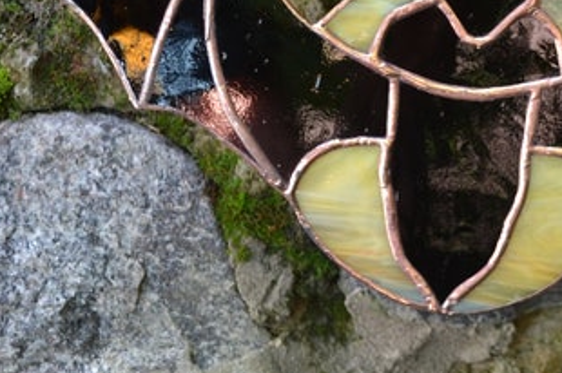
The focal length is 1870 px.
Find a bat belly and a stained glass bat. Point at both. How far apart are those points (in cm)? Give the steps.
Bat belly: pixel (454, 181), depth ≈ 47.4 cm
Stained glass bat: pixel (441, 47), depth ≈ 46.6 cm
Difference across the image ≈ 3.4 cm
Depth difference = 47.4 - 46.6 = 0.8 cm
Total distance = sqrt(difference across the image^2 + depth difference^2) = sqrt(3.4^2 + 0.8^2) = 3.5 cm
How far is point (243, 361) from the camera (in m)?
0.497
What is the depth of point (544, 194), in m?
0.472
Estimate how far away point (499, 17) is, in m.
0.464
